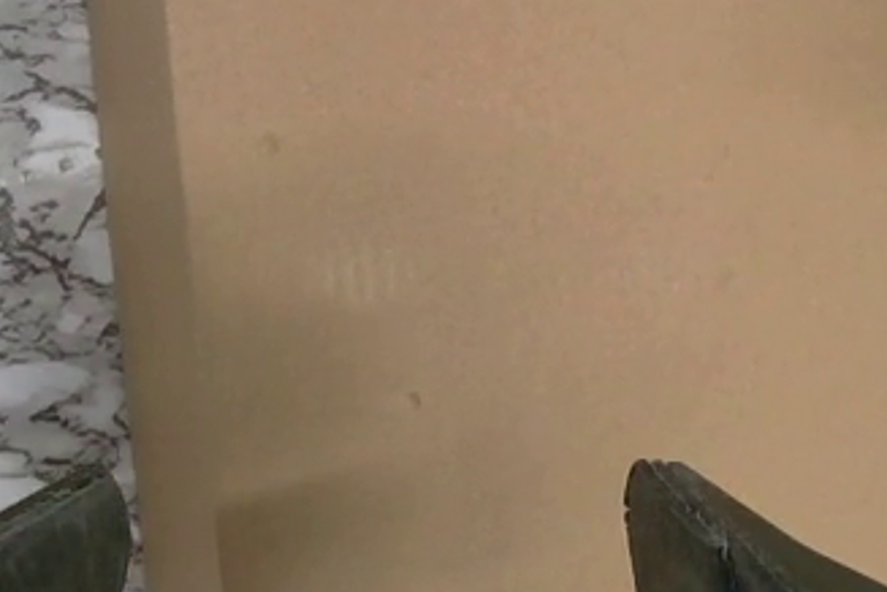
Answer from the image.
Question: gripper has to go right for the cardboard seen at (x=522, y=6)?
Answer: Yep

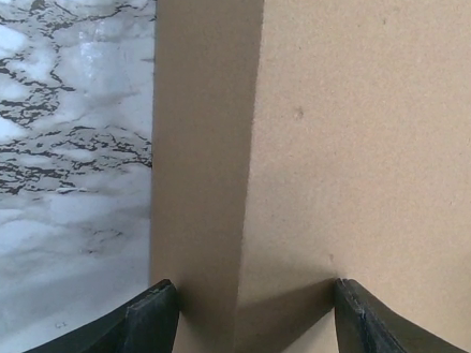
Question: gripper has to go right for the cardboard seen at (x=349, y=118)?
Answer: Yep

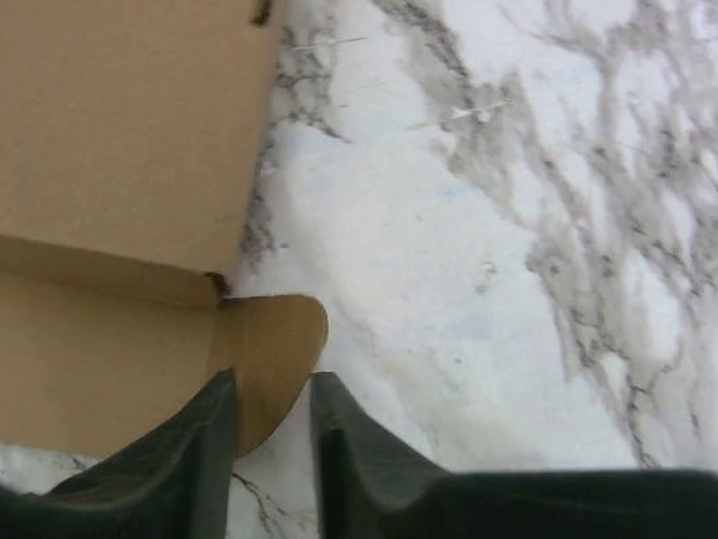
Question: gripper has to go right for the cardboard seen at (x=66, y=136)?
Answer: Nope

